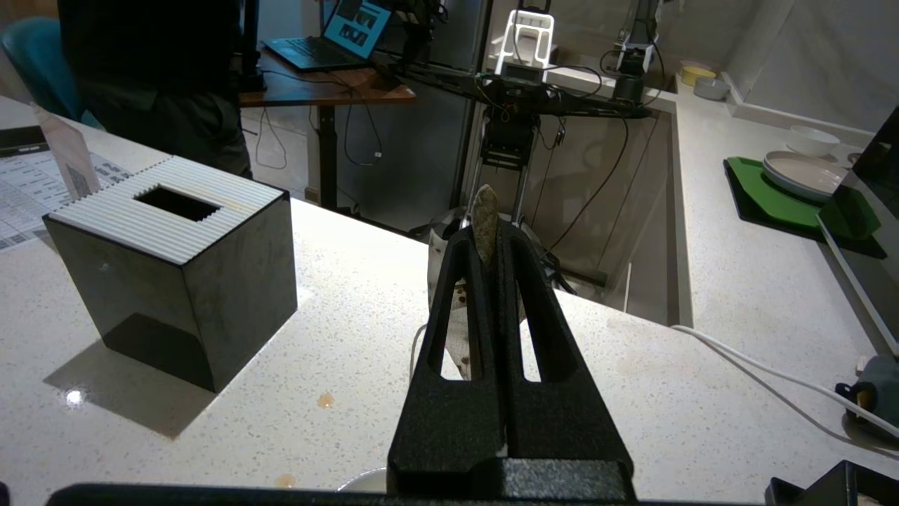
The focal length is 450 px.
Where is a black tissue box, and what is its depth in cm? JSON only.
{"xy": [175, 274], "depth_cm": 33.8}
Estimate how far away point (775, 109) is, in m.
1.32
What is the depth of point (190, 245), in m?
0.35
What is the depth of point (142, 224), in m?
0.36
